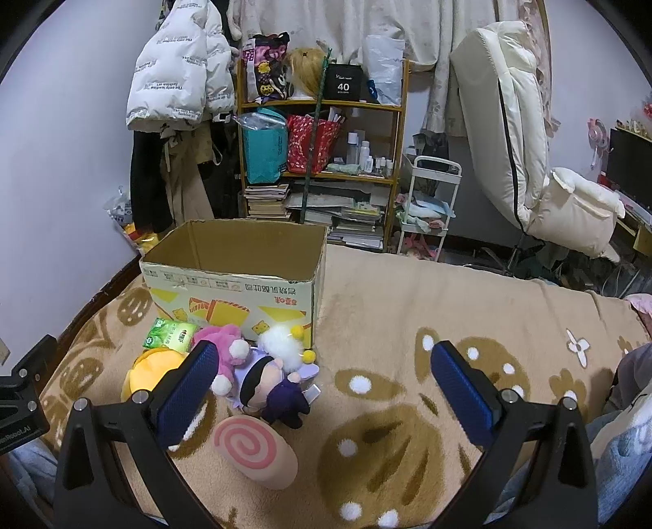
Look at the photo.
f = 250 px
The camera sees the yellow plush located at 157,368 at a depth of 0.213 meters.
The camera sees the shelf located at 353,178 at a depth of 1.012 meters.
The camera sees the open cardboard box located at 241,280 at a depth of 0.266 meters.
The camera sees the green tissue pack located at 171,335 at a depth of 0.282 meters.
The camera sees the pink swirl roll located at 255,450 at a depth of 0.168 meters.
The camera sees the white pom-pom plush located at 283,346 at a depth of 0.271 meters.
